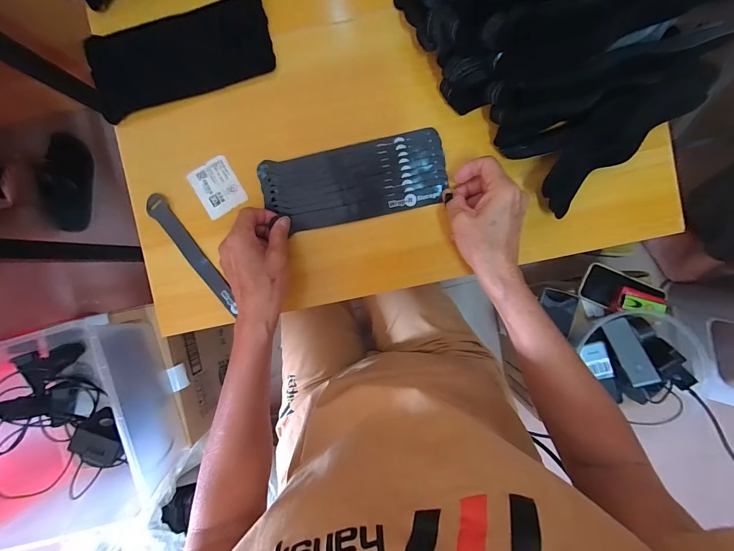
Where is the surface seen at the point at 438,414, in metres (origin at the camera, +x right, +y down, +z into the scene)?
(0.063, 0.121, 0.282)

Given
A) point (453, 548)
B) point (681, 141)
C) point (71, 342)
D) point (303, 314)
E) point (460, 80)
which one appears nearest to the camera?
point (453, 548)

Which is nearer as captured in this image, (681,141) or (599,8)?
(599,8)

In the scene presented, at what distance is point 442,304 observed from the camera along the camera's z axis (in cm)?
45.0

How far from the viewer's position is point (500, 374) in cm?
44.1

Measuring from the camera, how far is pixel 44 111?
35.68 inches

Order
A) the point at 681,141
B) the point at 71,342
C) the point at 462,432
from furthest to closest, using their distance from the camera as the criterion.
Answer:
the point at 681,141 → the point at 71,342 → the point at 462,432

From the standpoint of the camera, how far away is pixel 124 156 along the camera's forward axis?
36.0cm

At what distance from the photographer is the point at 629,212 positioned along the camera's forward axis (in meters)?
0.36

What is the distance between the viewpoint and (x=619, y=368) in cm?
61.1

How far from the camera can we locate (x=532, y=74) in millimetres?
291

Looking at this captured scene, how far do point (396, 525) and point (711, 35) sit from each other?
45.2cm

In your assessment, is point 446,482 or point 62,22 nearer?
point 446,482

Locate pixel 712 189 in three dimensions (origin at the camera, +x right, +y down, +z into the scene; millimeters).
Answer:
(727, -180, 676)

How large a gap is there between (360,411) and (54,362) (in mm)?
626

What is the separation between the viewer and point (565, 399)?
0.936 feet

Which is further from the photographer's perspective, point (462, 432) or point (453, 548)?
point (462, 432)

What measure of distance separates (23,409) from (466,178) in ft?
2.60

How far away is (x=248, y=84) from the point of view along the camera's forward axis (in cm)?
36.0

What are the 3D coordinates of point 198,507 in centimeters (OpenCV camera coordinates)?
(-14.8, 20.4, 28.2)

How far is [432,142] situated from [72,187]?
1011 mm

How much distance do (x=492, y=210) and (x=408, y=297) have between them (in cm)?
19.2

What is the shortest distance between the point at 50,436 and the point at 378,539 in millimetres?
714
